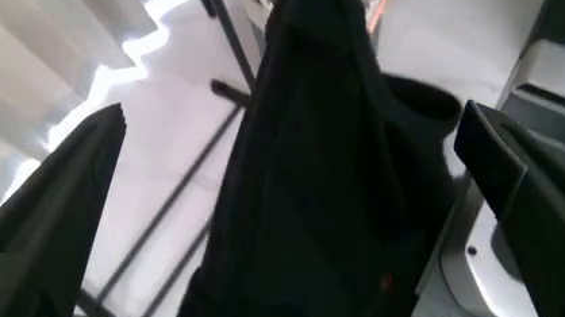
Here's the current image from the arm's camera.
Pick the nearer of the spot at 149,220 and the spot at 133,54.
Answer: spot at 149,220
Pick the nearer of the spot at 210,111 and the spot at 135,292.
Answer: spot at 135,292
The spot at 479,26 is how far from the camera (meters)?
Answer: 1.32
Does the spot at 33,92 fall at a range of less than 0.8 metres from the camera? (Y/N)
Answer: N.
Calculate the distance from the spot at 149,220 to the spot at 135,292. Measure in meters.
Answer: 0.19
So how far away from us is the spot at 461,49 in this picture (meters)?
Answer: 1.30
